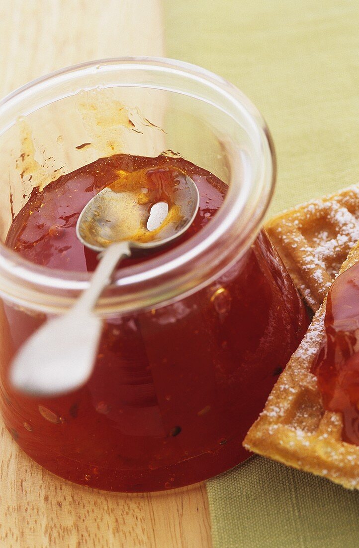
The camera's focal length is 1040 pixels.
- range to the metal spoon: 27.9 centimeters
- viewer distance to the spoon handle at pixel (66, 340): 27.6 centimeters
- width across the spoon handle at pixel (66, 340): 1.6 centimeters
